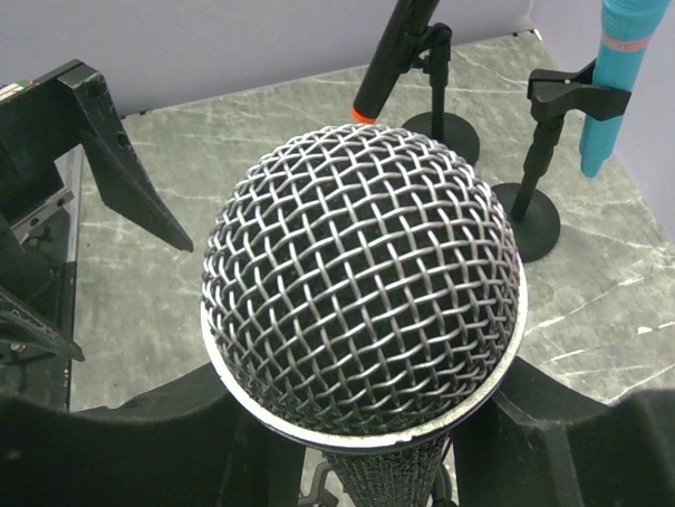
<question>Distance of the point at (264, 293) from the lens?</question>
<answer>Roughly 7.1 centimeters.</answer>
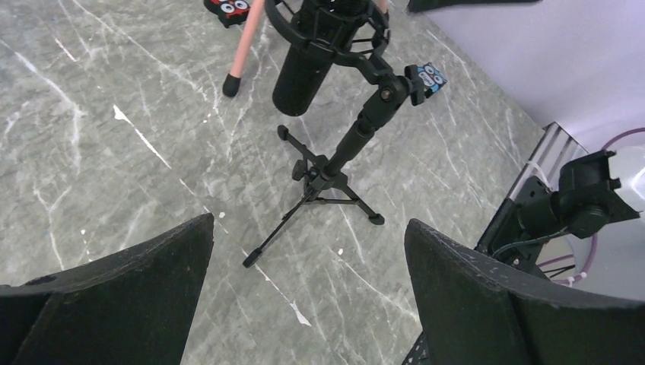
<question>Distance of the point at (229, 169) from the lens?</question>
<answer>Roughly 38.5 centimeters.</answer>
